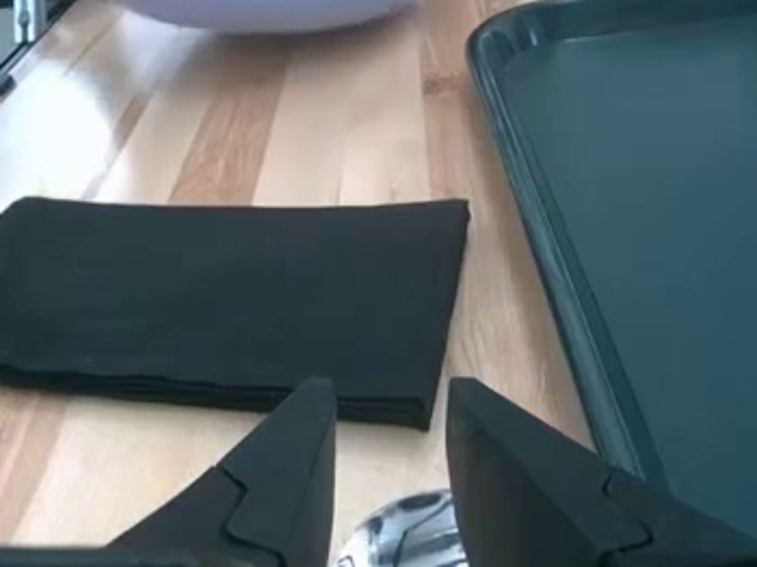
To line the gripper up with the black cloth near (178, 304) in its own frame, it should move 7 cm to the left and 5 cm down.
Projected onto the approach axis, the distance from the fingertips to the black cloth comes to 17 cm.
